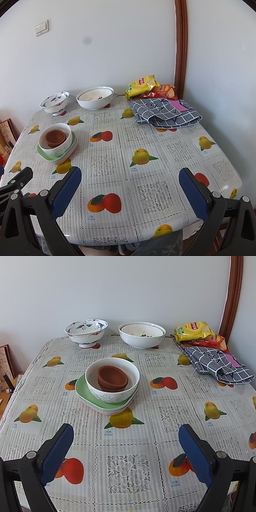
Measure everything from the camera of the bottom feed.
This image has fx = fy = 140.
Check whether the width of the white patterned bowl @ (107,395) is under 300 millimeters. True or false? True
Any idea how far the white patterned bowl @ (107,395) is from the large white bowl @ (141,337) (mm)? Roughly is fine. About 296 millimeters
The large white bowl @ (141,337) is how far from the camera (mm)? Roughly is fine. About 483 millimeters
